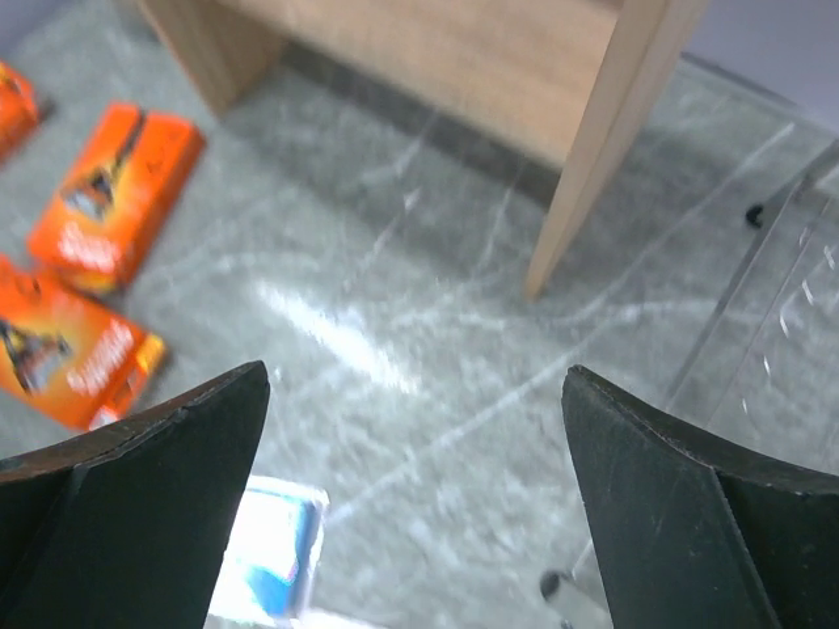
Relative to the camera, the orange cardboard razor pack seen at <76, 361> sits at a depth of 45.1 centimeters.
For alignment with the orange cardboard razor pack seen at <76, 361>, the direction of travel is left.
